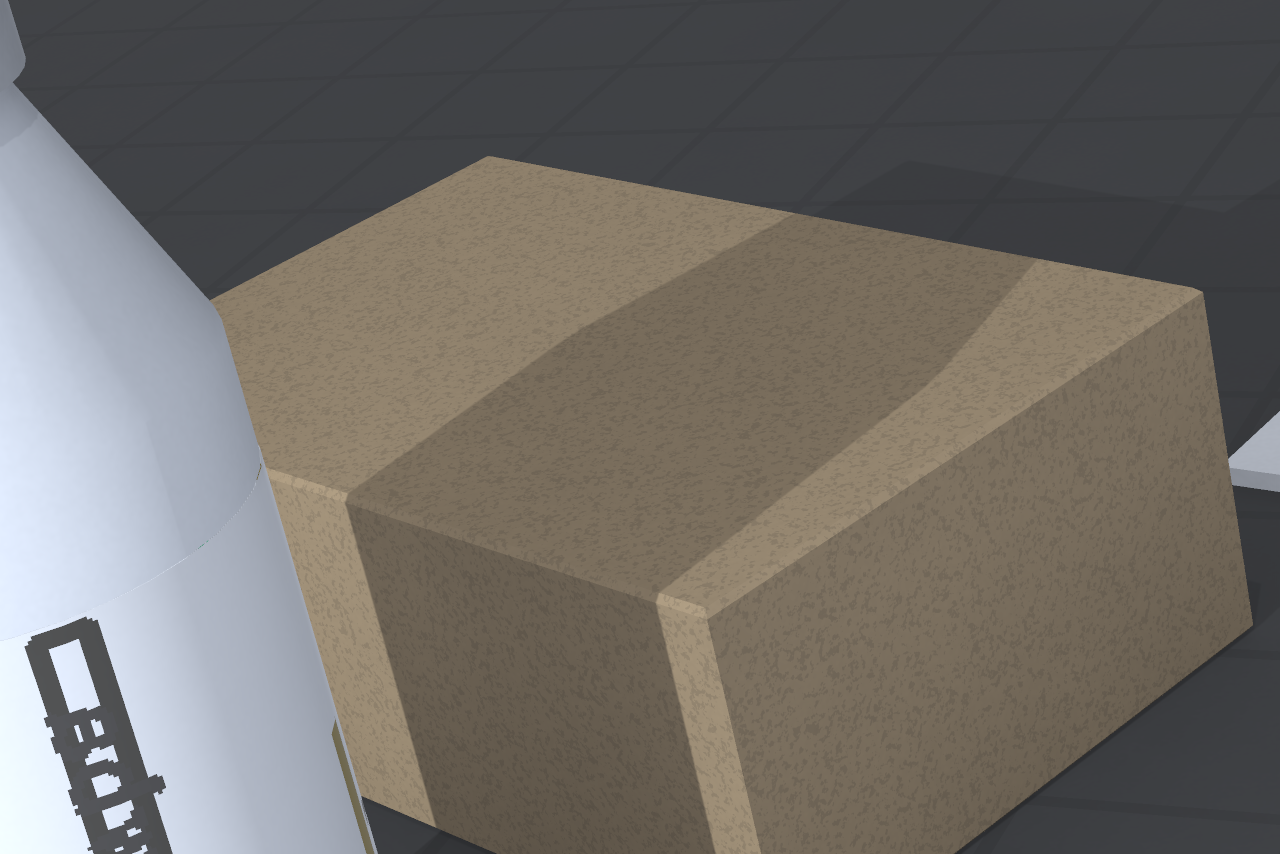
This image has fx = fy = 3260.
Operator: Find the distance between the box at <729, 514> and the spot at pixel <1102, 444>.
Robot: around 49 millimeters
Operator: Quick one: depth of the box at <729, 514>?
Robot: around 358 millimeters
Operator: Checking: how far is the spot at pixel <362, 203> from my camera right now?
Robot: around 612 millimeters
Operator: How far into the scene is the spot at pixel <18, 82>, counting from the camera?
Robot: around 731 millimeters
Operator: How much is the distance from the spot at pixel <982, 693> to the spot at pixel <362, 203>?
Robot: around 268 millimeters
Operator: Find the real distance, not the image one, between the spot at pixel <226, 279> and the spot at pixel <18, 82>.
Robot: around 162 millimeters
Operator: What's the distance from my viewpoint to the spot at pixel <1102, 444>?
Robot: around 378 millimeters
